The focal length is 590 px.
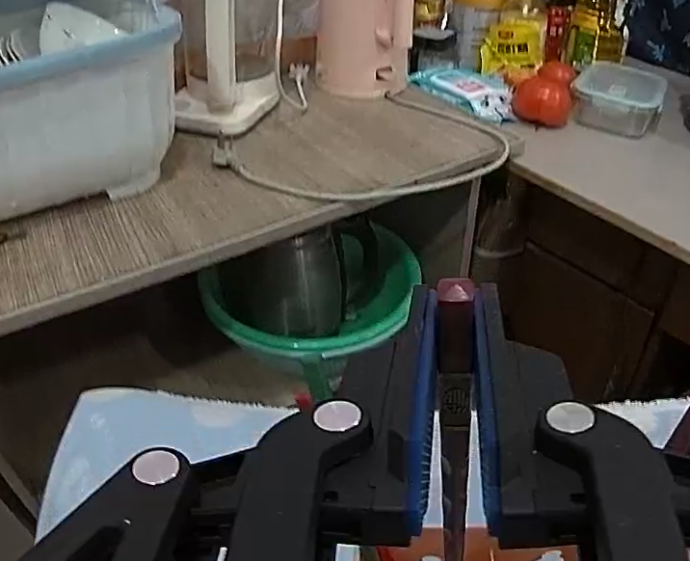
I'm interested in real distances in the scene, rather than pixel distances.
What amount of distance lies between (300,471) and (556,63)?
0.981 meters

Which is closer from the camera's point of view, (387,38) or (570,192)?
(570,192)

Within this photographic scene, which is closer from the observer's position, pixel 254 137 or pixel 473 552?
pixel 473 552

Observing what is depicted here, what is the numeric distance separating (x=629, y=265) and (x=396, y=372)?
837 mm

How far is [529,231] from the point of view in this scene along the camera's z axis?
3.202ft

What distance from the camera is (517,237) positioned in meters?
0.998

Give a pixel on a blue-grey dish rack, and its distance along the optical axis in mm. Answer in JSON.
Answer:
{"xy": [1, 100], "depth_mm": 470}

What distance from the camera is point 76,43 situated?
1.889ft

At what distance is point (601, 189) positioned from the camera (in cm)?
71.9

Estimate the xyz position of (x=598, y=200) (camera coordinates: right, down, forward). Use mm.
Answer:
(321, -94, 701)

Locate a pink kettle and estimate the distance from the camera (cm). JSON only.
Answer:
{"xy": [358, 13], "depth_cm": 80.4}

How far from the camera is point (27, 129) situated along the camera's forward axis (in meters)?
0.506

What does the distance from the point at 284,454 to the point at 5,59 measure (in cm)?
68.4

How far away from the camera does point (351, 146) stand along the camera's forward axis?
2.469ft

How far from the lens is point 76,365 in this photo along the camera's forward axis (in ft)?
2.921

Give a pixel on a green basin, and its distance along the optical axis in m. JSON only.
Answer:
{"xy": [389, 291], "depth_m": 0.936}

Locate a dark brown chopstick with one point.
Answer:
[454,495]

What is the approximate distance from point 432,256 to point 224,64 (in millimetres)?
460

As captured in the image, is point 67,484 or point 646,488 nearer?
point 646,488

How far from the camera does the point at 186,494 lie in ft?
0.247

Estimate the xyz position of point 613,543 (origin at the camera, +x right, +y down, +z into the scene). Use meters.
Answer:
(0.028, 0.031, 0.057)
